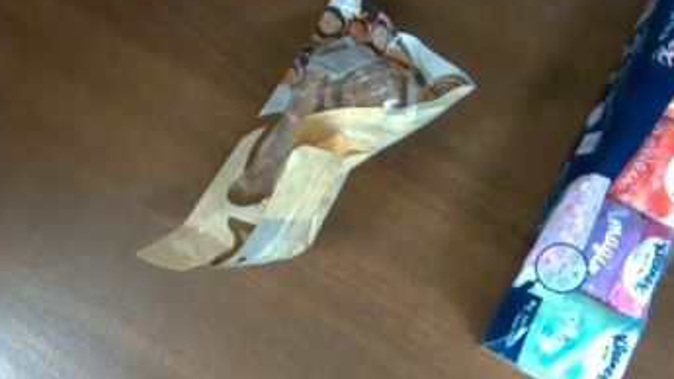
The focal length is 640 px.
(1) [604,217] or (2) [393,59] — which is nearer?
(1) [604,217]

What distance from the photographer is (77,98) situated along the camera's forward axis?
0.45 m

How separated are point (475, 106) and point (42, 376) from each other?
342 millimetres

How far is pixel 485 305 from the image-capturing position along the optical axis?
400 millimetres

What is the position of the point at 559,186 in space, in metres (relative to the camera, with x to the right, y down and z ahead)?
(0.131, -0.001, 0.377)

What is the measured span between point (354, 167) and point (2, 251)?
0.823ft

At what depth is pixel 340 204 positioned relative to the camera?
419 millimetres

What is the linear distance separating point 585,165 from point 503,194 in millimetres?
62

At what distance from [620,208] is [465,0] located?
177mm

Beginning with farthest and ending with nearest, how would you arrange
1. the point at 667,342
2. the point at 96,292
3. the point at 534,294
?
the point at 96,292, the point at 667,342, the point at 534,294

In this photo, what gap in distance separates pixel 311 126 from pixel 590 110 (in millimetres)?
184

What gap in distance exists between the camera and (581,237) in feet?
1.13

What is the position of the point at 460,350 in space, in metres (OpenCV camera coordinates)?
(0.078, 0.102, 0.397)

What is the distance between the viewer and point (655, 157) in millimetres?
349

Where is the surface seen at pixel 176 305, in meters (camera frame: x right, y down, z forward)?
(-0.107, 0.078, 0.417)

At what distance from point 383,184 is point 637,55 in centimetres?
16.7

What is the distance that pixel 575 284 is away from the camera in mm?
341

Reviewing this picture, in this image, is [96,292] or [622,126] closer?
[622,126]

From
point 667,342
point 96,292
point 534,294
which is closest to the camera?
point 534,294

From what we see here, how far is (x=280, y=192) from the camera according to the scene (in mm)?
328

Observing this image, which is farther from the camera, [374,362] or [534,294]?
[374,362]

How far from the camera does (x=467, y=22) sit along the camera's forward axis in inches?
17.06

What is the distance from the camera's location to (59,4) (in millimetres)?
462
